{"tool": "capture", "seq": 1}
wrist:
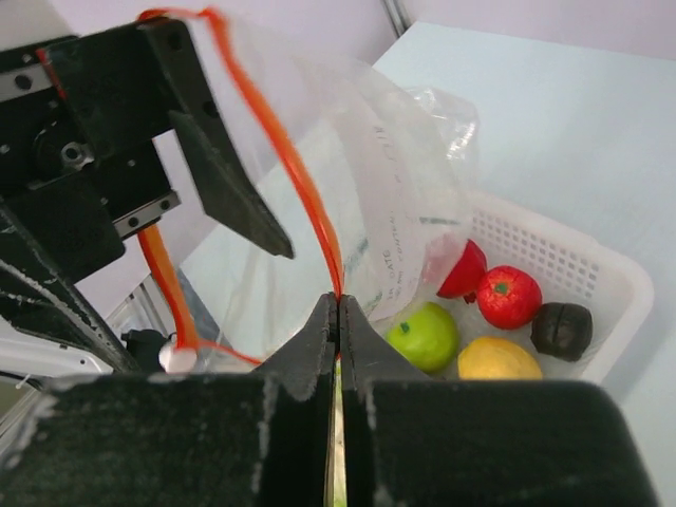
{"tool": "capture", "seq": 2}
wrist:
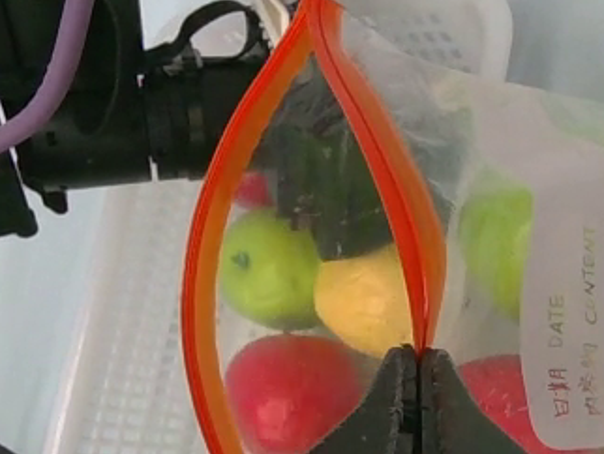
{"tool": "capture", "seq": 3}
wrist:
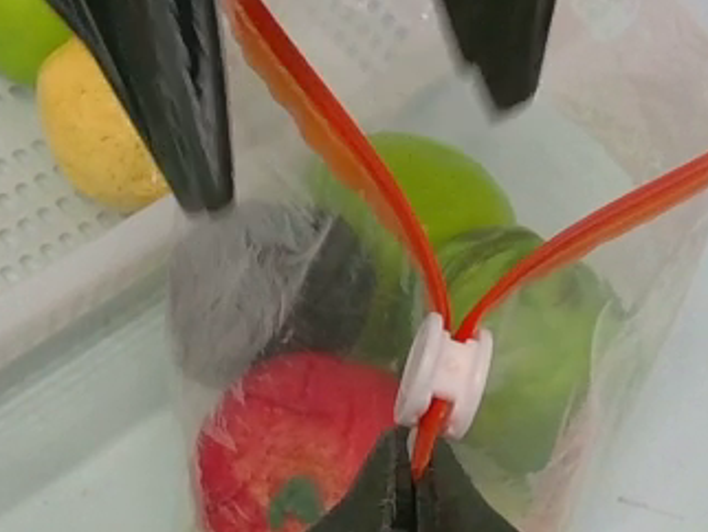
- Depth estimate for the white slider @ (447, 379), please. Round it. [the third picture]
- 0.13 m
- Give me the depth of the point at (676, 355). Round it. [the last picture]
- 0.42 m
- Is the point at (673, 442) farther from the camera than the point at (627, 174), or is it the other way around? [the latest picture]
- the point at (627, 174)
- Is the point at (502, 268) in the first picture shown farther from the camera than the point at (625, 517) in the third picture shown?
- yes
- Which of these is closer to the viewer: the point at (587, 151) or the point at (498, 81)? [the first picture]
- the point at (587, 151)
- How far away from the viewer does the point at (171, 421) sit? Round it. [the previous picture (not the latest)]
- 0.51 m
